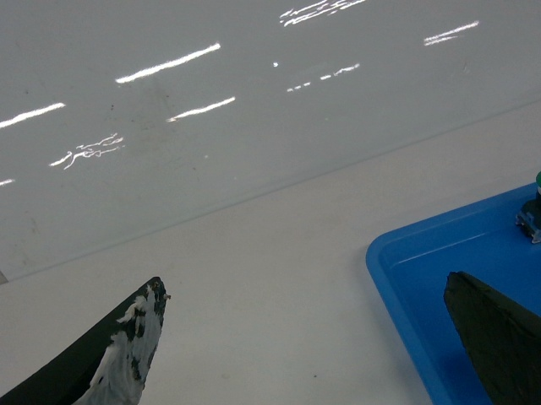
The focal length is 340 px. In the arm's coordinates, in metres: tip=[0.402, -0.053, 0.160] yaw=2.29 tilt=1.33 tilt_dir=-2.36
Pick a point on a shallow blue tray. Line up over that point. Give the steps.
Shallow blue tray: at (476, 238)
Spot straight below the gripper: below the picture
Error right in the picture ≈ 0.149 m
Error up in the picture ≈ 0.183 m
Picture right, in the arm's axes = (cos(yaw), sin(yaw)) = (cos(2.29), sin(2.29)) = (-0.659, 0.752)
Picture up, in the arm's axes = (-sin(yaw), cos(yaw)) = (-0.752, -0.659)
Move = error right × picture right + error up × picture up = 0.149 × (-0.659, 0.752) + 0.183 × (-0.752, -0.659) = (-0.236, -0.009) m
Target = tip + move = (0.402, -0.053) + (-0.236, -0.009) = (0.166, -0.062) m
Length of the move = √((-0.236)² + (-0.009)²) = 0.236 m
Lined up before moving (within 0.02 m)? 0.236 ≥ 0.02, so no
